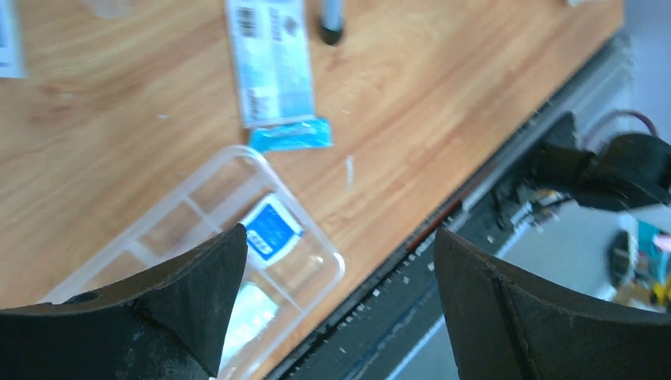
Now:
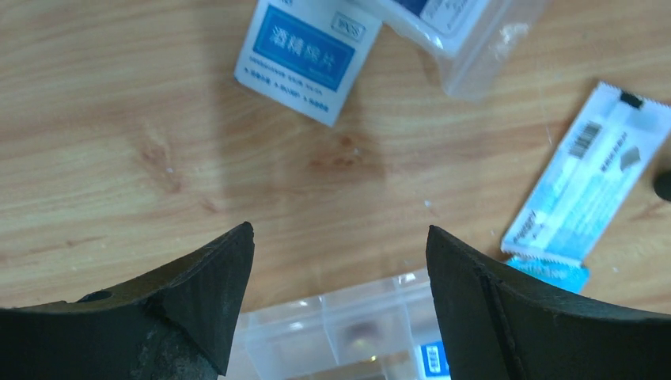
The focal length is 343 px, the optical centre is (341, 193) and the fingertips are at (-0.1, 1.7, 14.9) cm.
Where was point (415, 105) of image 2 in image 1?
[93, 40]
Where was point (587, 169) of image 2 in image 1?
[265, 43]
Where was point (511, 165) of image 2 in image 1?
[208, 60]
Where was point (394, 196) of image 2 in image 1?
[130, 122]
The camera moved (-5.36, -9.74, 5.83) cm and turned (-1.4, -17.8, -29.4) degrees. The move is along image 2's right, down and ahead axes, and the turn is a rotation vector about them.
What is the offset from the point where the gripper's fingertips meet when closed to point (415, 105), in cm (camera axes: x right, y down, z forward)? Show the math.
Match in image 1: (93, 40)
Lens distortion: small
Without the rotation = (93, 40) rotated by (1.4, 17.8, 29.4) degrees = (315, -18)
Disparity in y = -18 - 105 = -123 px
Pixels from centre = -18 - 193 = -211 px
Depth = (focal length * move down - pixels from centre * move ahead) / disparity = (343 * (-9.74) - (-211) * 5.83) / (-123) = (-3340.82 - (-1230.13)) / (-123) = -2110.69 / (-123) = 17.2 cm
Right of the camera = (x - centre x) * depth / focal length = (415 - 341) * 17.2 / 343 = 3.7 cm
Down from the camera = (y - centre y) * depth / focal length = (105 - 193) * 17.2 / 343 = -4.4 cm
From the fingertips = (right, down, depth) - fingertips = (3.7, -4.4, 17.2) - (-0.1, 1.7, 14.9) = (3.8, -6.1, 2.3) cm
Between the fingers? no
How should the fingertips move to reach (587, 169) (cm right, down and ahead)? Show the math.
Match in image 1: (265, 43)
Lens distortion: small
Without the rotation = (265, 43) rotated by (1.4, 17.8, 29.4) degrees = (456, 40)
Disparity in x = 456 - 587 = -131 px
Pixels from centre = 456 - 341 = 115 px
Depth = (focal length * move right - pixels from centre * move ahead) / disparity = (343 * (-5.36) - 115 * 5.83) / (-131) = (-1838.48 - 670.45) / (-131) = -2508.93 / (-131) = 19.2 cm
Right of the camera = (x - centre x) * depth / focal length = (587 - 341) * 19.2 / 343 = 13.8 cm
Down from the camera = (y - centre y) * depth / focal length = (169 - 193) * 19.2 / 343 = -1.3 cm
From the fingertips = (right, down, depth) - fingertips = (13.8, -1.3, 19.2) - (-0.1, 1.7, 14.9) = (13.9, -3.0, 4.3) cm
Between the fingers? no
